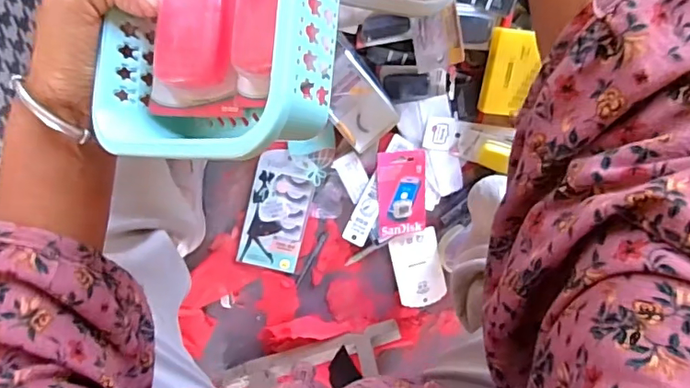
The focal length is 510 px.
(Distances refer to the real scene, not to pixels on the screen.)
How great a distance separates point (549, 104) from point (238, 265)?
628 mm

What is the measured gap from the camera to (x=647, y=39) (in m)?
0.225

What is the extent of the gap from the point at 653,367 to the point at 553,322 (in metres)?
0.060

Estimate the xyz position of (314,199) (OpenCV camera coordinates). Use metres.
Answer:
(-0.048, 0.009, 0.790)

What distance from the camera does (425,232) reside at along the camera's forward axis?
0.795m

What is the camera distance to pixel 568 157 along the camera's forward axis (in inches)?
10.09

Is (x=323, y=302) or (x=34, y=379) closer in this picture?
(x=34, y=379)

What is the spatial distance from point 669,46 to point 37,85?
0.985 ft

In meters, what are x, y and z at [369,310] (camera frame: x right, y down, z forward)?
(0.039, 0.187, 0.824)

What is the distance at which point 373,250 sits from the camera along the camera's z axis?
2.619 ft

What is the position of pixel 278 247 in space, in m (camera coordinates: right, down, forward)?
(-0.102, 0.083, 0.786)

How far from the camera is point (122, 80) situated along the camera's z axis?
0.262m

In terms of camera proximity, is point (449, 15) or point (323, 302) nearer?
point (449, 15)

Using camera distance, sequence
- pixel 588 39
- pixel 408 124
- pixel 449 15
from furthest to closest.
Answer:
pixel 408 124, pixel 449 15, pixel 588 39

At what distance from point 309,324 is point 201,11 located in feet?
2.064

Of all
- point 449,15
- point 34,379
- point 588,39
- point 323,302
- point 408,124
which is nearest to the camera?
point 588,39

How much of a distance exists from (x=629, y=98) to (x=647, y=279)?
8.1 cm

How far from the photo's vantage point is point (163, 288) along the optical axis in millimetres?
449

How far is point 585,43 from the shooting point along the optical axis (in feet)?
0.796

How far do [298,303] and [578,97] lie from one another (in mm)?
628

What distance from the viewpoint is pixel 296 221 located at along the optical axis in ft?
2.571

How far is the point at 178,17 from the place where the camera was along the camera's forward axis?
0.814 ft
